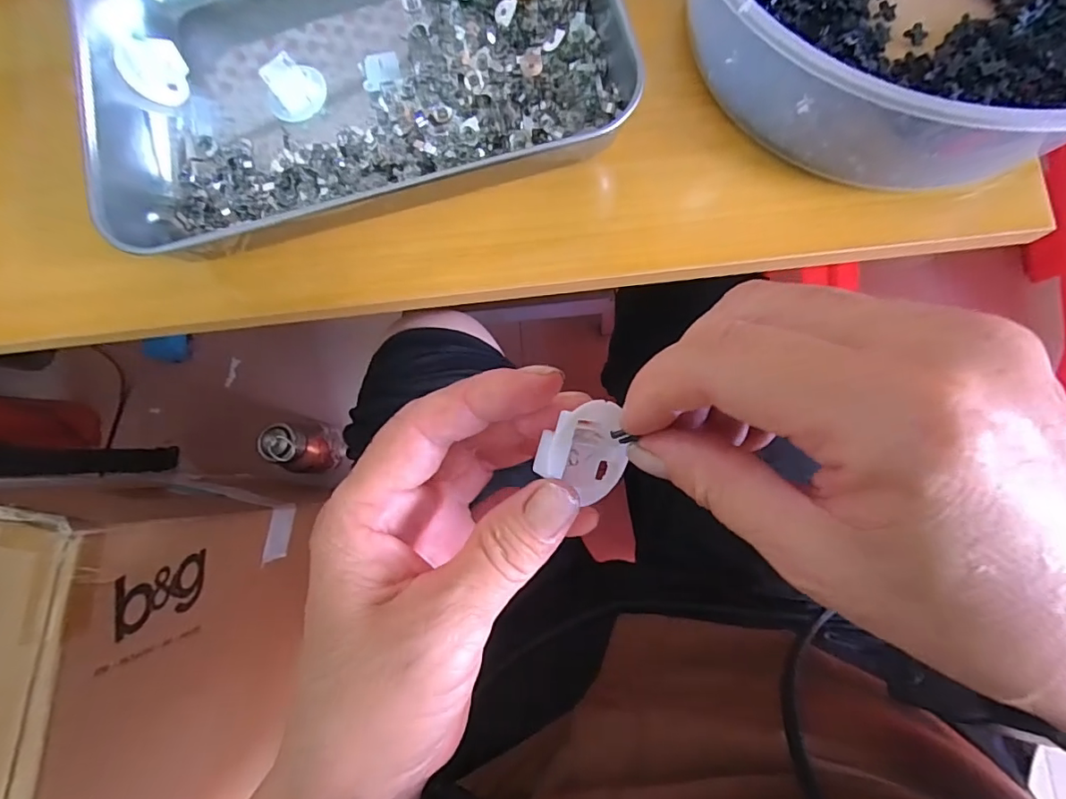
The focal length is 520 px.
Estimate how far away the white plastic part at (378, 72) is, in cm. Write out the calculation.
Edge pixels: (379, 52), (379, 91)
True size ≈ 2.1 cm
Size in pixels = 91 - 52 = 39 px
Depth = focal length × true size / size in pixels = 520 × 2.1 / 39 = 28.0 cm
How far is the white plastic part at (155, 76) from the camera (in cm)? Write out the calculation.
Edge pixels: (116, 69), (189, 69)
True size ≈ 3.8 cm
Size in pixels = 189 - 116 = 73 px
Depth = focal length × true size / size in pixels = 520 × 3.8 / 73 = 27.1 cm
